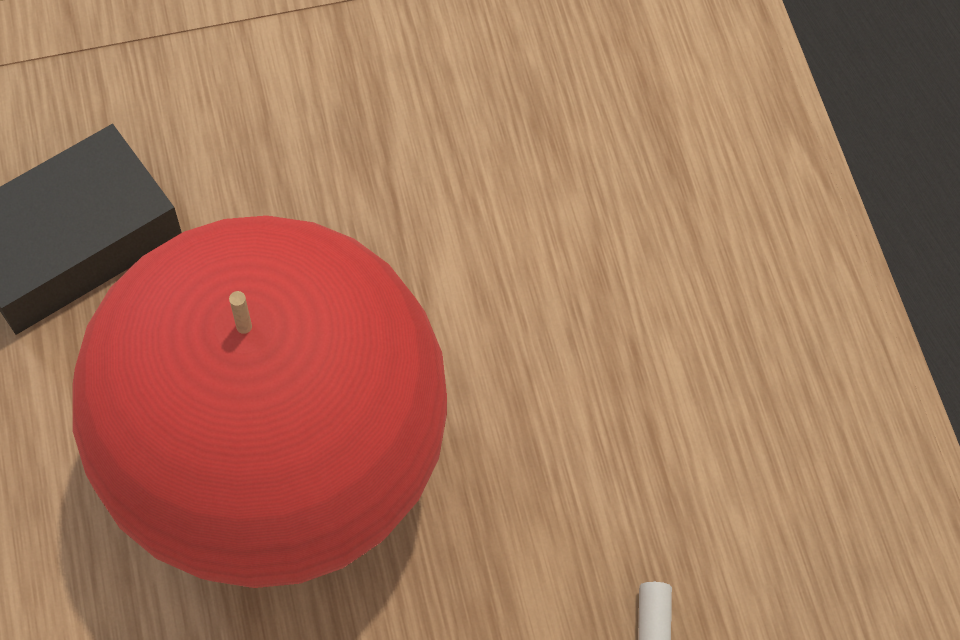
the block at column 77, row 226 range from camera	33 cm
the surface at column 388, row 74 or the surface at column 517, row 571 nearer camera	The surface at column 517, row 571
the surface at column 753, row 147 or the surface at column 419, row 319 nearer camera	The surface at column 419, row 319
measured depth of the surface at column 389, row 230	34 cm
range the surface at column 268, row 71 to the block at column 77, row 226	6 cm
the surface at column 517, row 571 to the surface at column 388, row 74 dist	11 cm
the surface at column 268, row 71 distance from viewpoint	36 cm
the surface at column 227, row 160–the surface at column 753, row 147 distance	11 cm
